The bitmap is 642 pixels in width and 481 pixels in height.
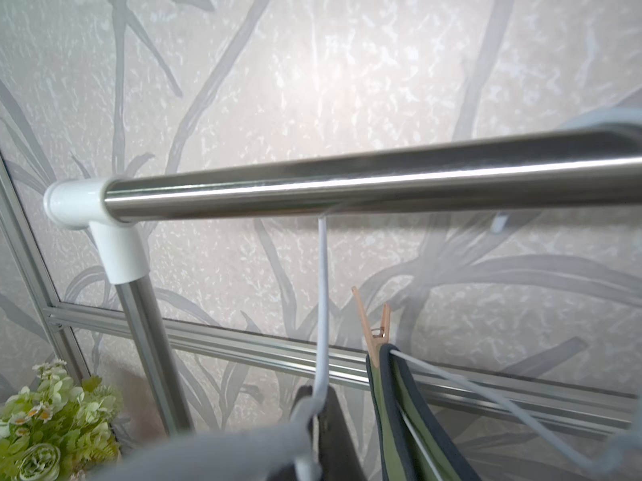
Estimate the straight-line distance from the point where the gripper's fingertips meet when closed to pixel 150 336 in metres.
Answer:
0.139

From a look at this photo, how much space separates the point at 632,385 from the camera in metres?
0.287

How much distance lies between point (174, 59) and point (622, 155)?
423mm

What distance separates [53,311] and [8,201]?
0.746 feet

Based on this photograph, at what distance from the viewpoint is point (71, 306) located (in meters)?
0.577

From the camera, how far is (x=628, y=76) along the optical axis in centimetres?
22.0

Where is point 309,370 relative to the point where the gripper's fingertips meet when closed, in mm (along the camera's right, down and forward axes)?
(-15, 121, 286)

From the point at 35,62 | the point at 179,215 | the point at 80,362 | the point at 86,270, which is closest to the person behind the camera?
the point at 179,215

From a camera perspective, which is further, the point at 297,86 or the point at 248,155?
the point at 248,155

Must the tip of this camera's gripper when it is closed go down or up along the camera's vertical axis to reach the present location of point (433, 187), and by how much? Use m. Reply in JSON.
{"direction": "up", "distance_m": 0.067}

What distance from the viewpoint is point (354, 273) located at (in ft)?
1.158

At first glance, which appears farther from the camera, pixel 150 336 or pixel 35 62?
pixel 35 62

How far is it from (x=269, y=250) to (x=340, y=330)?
0.148 meters

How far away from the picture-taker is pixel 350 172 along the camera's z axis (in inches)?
3.74

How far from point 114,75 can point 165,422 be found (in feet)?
1.404

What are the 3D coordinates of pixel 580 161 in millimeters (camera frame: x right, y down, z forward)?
(68, -19, 73)

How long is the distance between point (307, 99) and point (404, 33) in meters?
0.111

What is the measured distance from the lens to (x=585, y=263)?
0.268 meters

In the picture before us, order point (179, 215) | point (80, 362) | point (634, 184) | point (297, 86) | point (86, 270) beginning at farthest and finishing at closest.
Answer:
point (80, 362) → point (86, 270) → point (297, 86) → point (179, 215) → point (634, 184)

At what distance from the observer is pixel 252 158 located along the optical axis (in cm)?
34.9

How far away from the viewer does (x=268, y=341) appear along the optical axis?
1.349ft

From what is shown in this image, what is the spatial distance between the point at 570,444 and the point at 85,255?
0.815 metres

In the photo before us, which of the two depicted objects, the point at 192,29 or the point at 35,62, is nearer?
the point at 192,29

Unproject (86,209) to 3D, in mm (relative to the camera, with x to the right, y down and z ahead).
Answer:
(-127, -16, 142)

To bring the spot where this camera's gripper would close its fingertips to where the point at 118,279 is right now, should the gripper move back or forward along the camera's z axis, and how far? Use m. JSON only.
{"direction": "forward", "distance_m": 0.064}

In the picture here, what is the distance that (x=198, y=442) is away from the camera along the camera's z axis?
0.201ft

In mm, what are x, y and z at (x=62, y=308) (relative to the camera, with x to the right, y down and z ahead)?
(-562, 138, 572)
